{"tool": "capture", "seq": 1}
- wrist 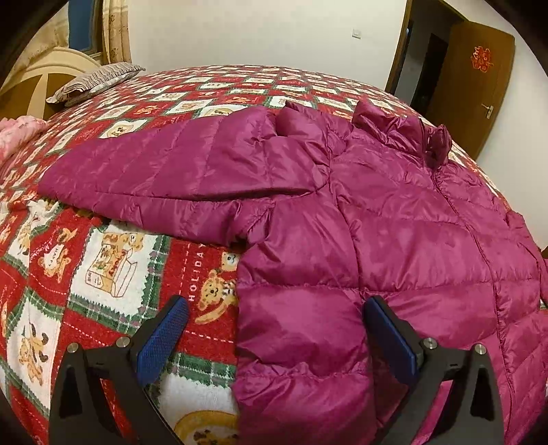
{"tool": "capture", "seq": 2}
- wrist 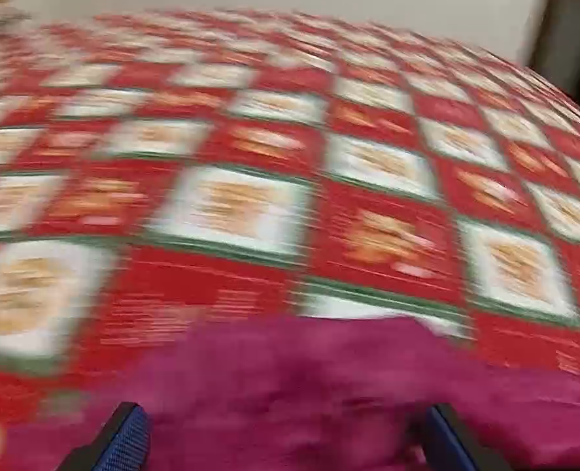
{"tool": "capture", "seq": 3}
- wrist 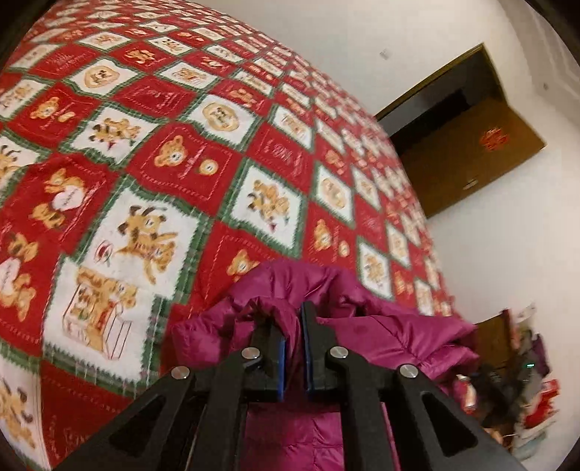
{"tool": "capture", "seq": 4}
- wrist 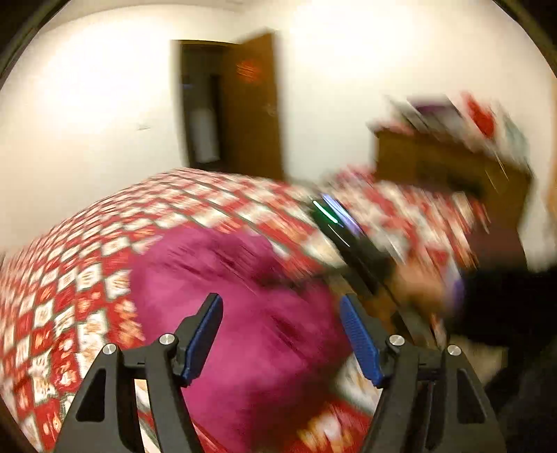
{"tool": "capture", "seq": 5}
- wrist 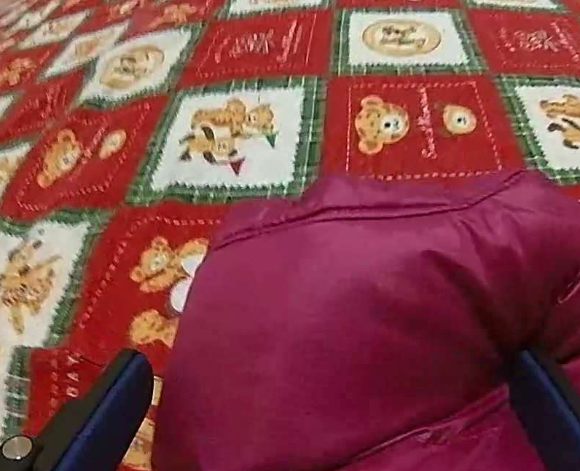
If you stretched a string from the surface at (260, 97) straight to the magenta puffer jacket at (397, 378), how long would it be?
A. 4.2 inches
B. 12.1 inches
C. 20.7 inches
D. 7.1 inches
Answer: D. 7.1 inches
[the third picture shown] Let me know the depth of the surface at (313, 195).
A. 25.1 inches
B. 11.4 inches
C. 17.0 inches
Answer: B. 11.4 inches
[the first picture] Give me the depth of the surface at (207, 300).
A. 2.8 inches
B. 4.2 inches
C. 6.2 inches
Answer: B. 4.2 inches
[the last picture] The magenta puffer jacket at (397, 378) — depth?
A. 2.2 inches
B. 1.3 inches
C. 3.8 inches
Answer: C. 3.8 inches
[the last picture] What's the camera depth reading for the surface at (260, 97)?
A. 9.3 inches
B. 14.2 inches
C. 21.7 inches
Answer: A. 9.3 inches
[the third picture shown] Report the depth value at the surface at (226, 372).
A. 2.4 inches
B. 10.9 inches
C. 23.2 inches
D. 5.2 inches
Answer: A. 2.4 inches
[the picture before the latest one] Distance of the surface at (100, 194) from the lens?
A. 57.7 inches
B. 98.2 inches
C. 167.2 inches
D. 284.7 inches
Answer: A. 57.7 inches
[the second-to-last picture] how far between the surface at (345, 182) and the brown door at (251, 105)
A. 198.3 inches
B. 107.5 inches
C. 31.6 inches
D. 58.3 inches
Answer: D. 58.3 inches
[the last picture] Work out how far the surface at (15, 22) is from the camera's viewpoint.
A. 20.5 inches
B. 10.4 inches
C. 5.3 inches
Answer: A. 20.5 inches
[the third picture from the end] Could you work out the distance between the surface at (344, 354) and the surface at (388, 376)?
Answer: 0.7 inches
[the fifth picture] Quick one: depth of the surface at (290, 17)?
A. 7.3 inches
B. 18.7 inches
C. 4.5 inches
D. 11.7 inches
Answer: D. 11.7 inches
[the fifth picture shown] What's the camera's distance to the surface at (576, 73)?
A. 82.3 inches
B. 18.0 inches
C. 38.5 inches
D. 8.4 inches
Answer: D. 8.4 inches
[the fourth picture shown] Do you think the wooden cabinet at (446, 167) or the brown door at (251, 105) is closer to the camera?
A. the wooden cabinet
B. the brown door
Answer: A. the wooden cabinet
